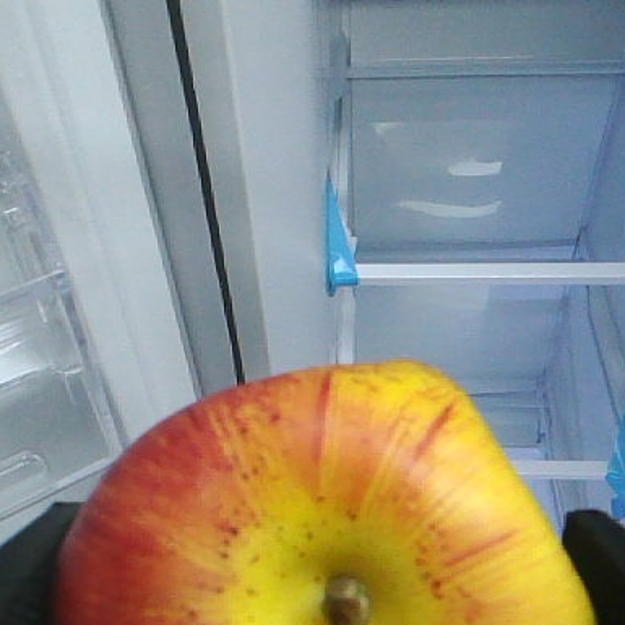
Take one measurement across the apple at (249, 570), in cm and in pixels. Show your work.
Real size ~ 6.0 cm
Edges: (59, 570), (573, 570)
Size in pixels = 573 - 59 = 514 px
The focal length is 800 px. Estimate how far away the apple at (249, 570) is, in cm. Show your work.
Depth = focal length * real size / size in pixels = 800 * 6.0 / 514 = 9.3 cm
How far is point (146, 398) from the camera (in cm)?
34.5
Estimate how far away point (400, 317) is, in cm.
108.1
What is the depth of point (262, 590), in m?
0.091
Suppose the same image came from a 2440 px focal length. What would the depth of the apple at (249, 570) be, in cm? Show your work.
Depth = focal length * real size / size in pixels = 2440 * 6.0 / 514 = 28.5 cm
